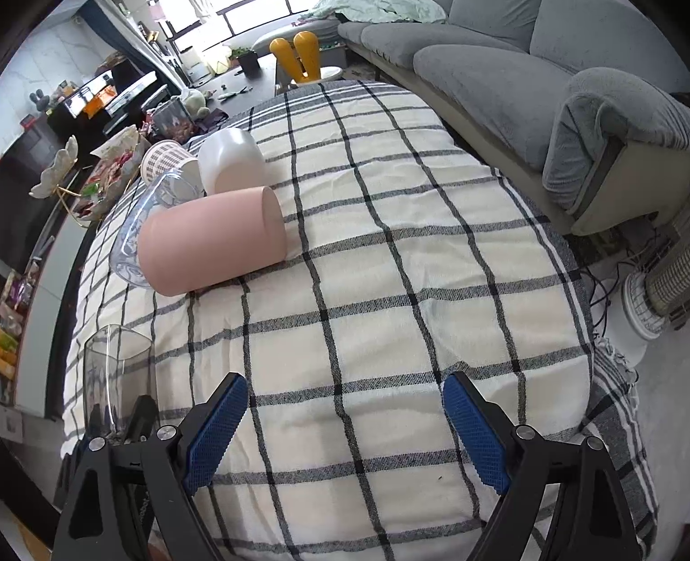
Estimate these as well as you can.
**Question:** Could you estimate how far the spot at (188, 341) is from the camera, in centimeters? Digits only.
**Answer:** 19.6

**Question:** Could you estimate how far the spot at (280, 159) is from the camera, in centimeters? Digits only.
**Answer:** 28.7

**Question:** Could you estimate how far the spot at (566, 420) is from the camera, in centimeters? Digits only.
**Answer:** 11.2

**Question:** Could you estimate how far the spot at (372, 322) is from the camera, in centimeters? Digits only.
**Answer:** 17.3

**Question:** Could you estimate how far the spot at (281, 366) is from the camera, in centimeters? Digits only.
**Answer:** 17.2

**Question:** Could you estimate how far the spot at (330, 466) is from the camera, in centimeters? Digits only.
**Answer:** 13.4

